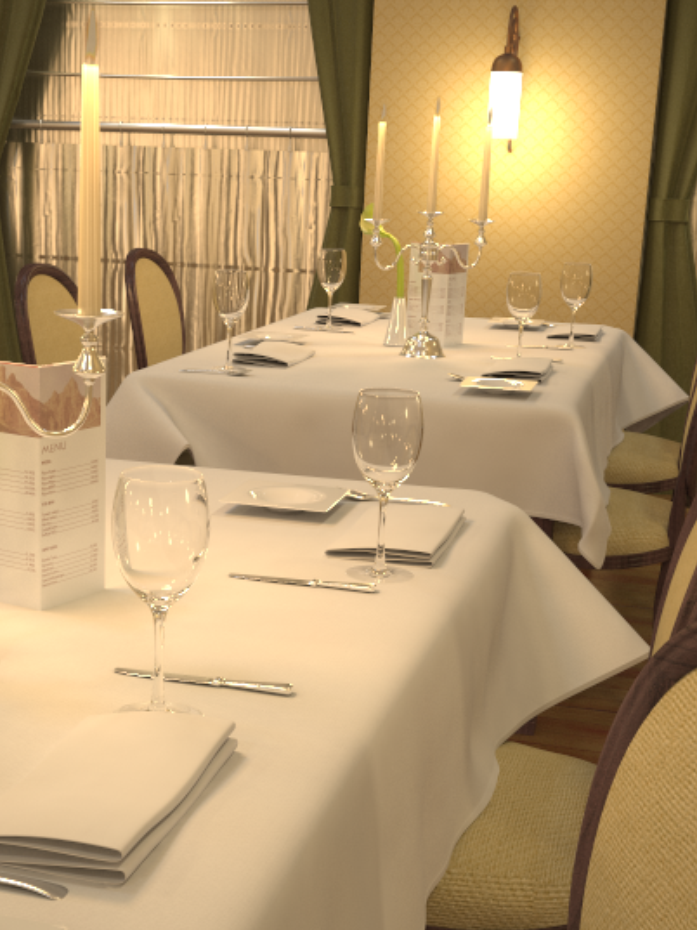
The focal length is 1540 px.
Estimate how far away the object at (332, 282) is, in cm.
452.5
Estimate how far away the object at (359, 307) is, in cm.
499.7
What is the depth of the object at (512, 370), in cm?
370.4
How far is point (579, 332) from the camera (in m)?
4.56
